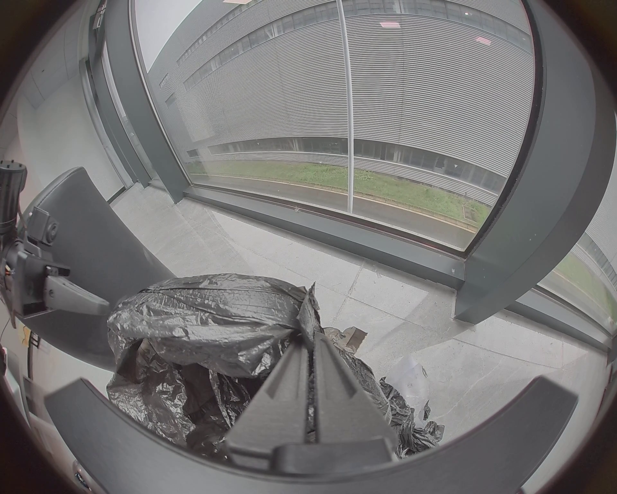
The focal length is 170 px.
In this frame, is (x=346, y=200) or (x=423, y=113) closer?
(x=423, y=113)

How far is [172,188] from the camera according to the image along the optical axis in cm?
84.4

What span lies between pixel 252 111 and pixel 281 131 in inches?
4.19

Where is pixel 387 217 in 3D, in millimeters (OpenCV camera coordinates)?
(204, -78, 403)

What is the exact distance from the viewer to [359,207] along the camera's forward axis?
0.431 m

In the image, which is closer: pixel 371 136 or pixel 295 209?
pixel 371 136

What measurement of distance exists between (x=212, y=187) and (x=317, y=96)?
29.18 inches

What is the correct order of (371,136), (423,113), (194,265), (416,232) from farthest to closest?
1. (194,265)
2. (416,232)
3. (371,136)
4. (423,113)

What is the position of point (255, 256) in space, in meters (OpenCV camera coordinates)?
(-0.155, 0.024, 0.488)

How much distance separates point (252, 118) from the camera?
0.378 meters

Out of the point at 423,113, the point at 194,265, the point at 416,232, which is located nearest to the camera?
the point at 423,113

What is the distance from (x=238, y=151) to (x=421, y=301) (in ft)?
2.295

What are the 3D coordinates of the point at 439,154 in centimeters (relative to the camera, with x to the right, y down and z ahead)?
(24.0, -17.1, 23.1)

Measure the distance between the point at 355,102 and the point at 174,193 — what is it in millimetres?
1132

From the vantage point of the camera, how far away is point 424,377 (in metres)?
0.182

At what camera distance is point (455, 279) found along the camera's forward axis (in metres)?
0.299

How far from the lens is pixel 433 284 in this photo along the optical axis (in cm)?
34.0

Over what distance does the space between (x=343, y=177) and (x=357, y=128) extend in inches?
4.94

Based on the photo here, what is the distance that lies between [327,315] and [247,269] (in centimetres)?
25.5

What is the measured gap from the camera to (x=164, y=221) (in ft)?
2.553

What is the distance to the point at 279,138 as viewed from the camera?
0.394m

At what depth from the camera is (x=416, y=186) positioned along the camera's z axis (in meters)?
0.302

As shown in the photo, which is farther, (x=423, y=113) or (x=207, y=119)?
(x=207, y=119)
